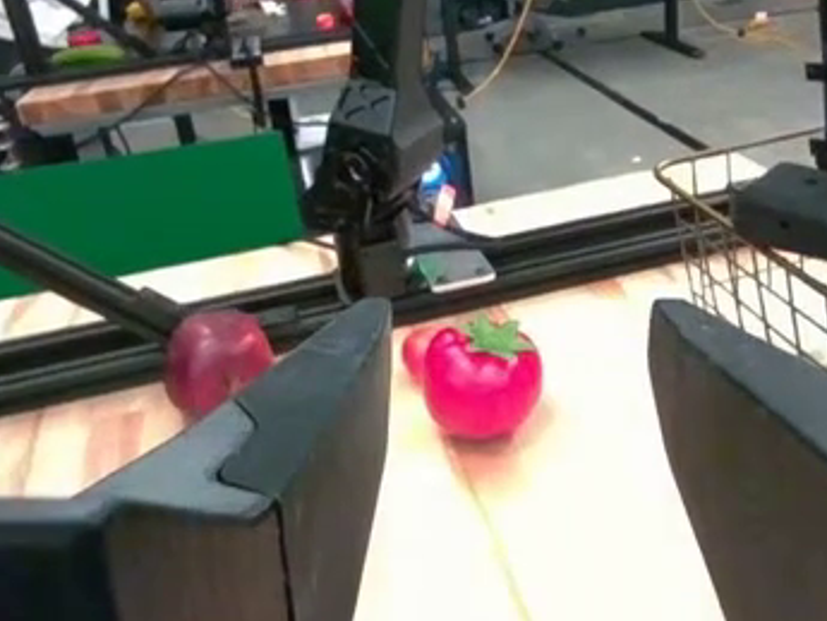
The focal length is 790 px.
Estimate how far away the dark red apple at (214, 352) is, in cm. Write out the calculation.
Actual span ~ 6.7 cm
Endpoints: (166, 390), (255, 321)
Span in the image = sqrt((255 - 166)**2 + (390 - 321)**2) = 113 px
Depth = focal length * actual span / span in the image = 790 * 6.7 / 113 = 46.8 cm
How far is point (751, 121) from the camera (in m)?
3.050
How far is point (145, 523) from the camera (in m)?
0.039
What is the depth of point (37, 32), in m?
1.513
